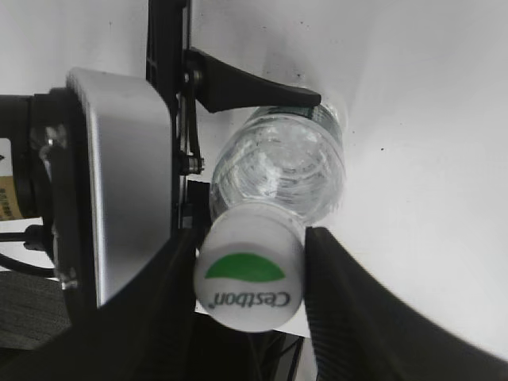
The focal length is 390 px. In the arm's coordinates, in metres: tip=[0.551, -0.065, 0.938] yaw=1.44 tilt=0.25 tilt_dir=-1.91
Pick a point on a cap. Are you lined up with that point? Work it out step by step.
Cap: pixel (248, 275)
Spot straight below the gripper: (252, 257)
Error right in the image ≈ 0.002 m
Error up in the image ≈ 0.005 m, after correcting for the viewing angle (in raw pixels, the point is below the landing spot)
Image right, in the arm's axes = (cos(yaw), sin(yaw)) = (cos(1.44), sin(1.44)) = (0.130, 0.991)
Image up, in the arm's axes = (-sin(yaw), cos(yaw)) = (-0.991, 0.130)
Move = error right × image right + error up × image up = 0.002 × (0.130, 0.991) + 0.005 × (-0.991, 0.130) = (-0.005, 0.003) m
Goal = tip + move = (0.551, -0.065) + (-0.005, 0.003) = (0.546, -0.062) m
Length of the move = √((-0.005)² + 0.003²) = 0.006 m
Lined up (within 0.02 m)? 0.006 < 0.02, so yes
